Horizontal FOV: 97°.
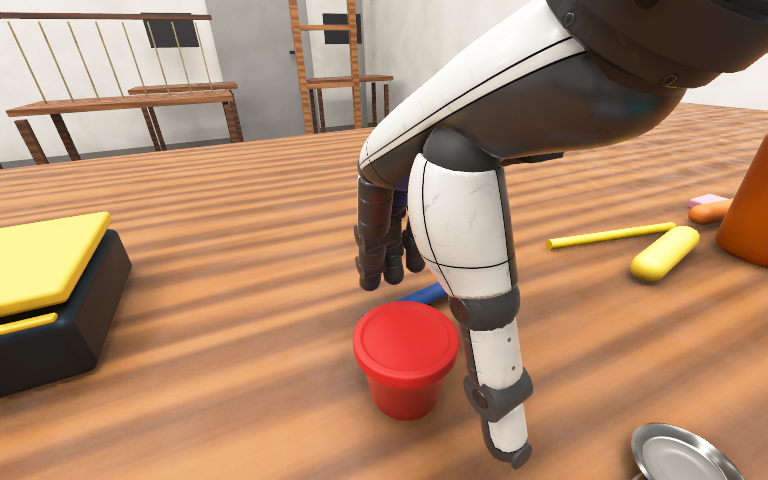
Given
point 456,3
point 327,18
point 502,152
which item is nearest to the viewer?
point 502,152

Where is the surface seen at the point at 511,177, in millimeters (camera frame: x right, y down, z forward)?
(242, -119, 651)

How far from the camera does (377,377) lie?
198mm

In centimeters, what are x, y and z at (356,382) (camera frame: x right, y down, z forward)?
(-2.0, 10.6, 25.5)

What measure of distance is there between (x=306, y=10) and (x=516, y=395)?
4714mm

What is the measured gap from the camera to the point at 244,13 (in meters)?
3.687

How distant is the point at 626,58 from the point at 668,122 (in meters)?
1.323

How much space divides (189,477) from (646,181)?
756 millimetres

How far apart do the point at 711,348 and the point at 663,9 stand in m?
0.315

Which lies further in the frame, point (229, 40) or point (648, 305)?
point (229, 40)

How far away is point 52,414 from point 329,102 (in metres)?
4.669

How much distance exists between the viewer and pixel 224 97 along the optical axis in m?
2.531

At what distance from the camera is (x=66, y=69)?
3315 mm

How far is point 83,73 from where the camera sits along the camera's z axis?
3377 millimetres

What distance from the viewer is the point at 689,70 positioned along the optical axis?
0.087 metres

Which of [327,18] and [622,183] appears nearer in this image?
[622,183]

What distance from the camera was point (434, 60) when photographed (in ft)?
10.668

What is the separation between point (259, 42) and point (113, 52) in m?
1.411

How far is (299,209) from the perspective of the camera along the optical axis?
54.2cm

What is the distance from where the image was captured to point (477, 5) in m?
2.606

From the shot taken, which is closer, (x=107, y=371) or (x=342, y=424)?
(x=342, y=424)

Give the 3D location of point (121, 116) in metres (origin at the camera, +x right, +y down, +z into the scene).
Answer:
(-2.794, -1.314, 3.642)

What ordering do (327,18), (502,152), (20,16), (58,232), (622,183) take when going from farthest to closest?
(327,18), (20,16), (622,183), (58,232), (502,152)
